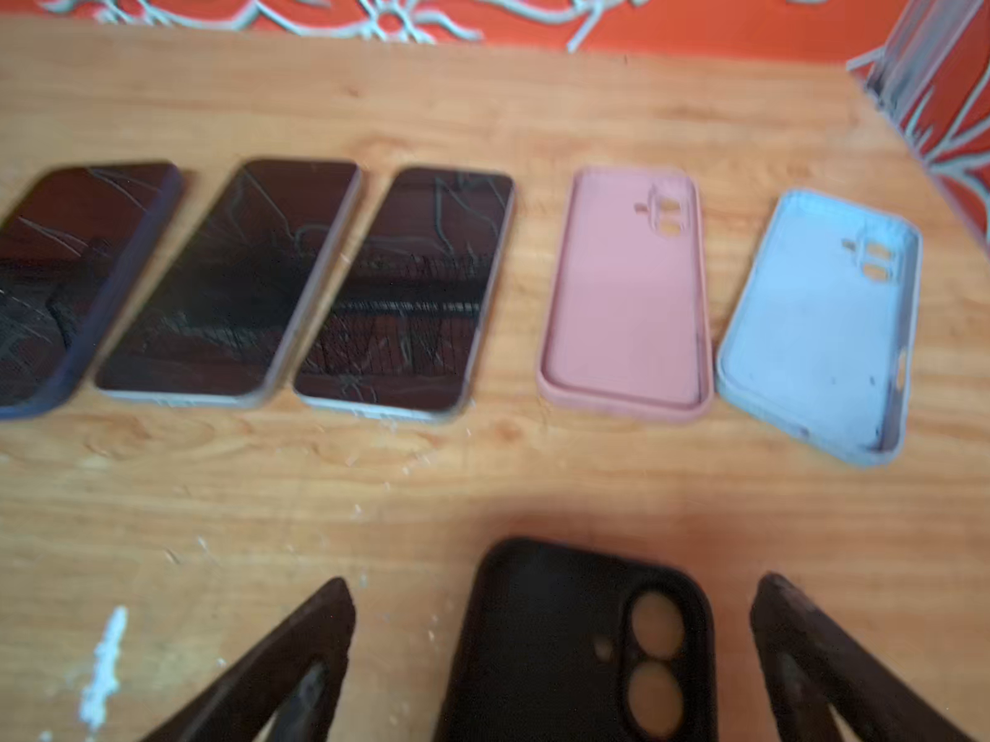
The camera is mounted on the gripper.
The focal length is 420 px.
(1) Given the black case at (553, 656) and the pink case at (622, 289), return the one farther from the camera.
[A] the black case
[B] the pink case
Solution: B
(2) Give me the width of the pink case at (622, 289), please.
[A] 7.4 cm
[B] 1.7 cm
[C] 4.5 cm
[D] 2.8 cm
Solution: A
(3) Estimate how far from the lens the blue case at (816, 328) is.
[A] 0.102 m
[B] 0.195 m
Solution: B
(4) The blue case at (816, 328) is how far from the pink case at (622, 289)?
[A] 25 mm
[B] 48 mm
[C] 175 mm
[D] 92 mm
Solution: D
